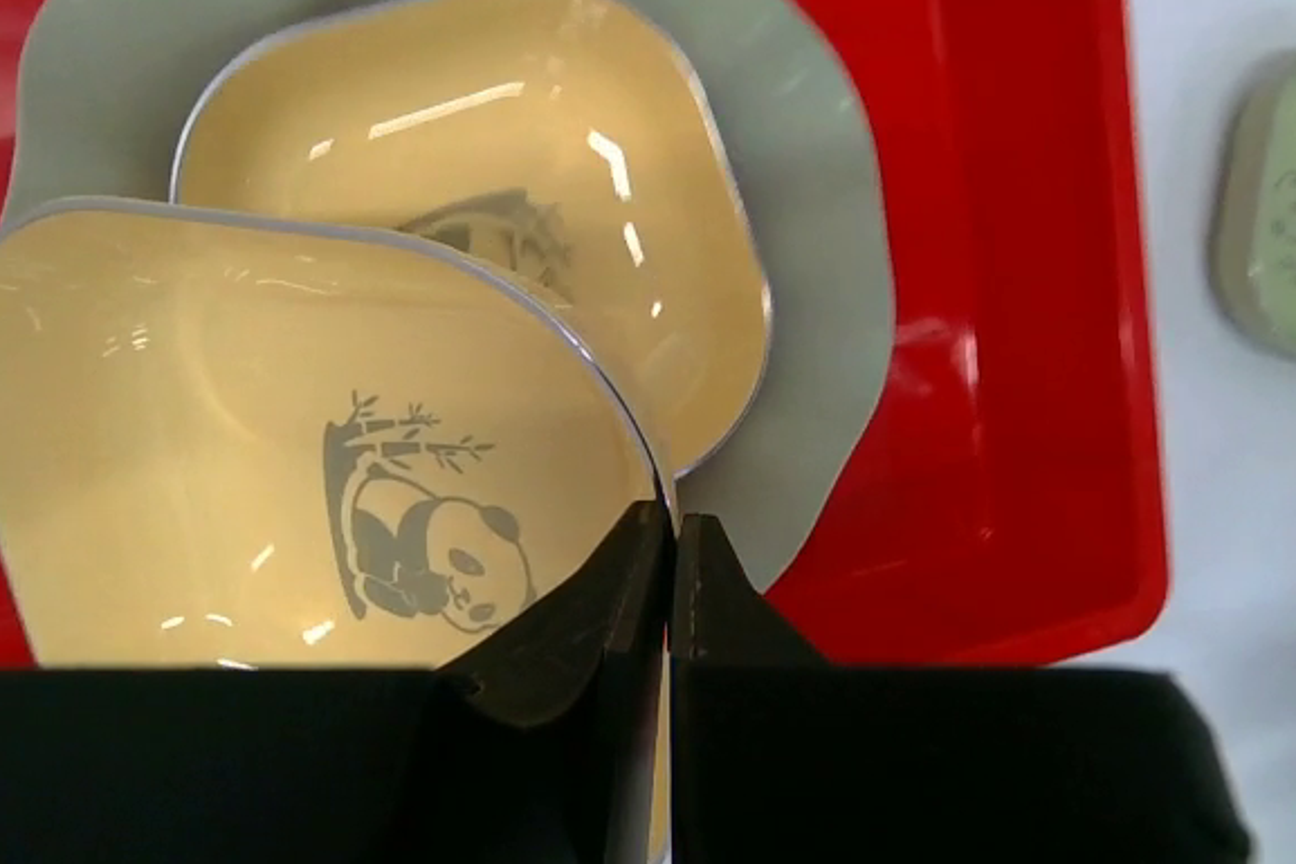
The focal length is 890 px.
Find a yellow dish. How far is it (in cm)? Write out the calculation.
Pixel: (510, 117)
Edges: (279, 35), (769, 303)
Apparent size = √((769 − 279)² + (303 − 35)²) = 559 px
Actual size ≈ 14.5 cm
Depth = focal length × actual size / apparent size = 890 × 14.5 / 559 = 23.1 cm
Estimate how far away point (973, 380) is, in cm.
35.0
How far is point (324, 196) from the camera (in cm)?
24.0
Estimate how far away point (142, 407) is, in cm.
16.9
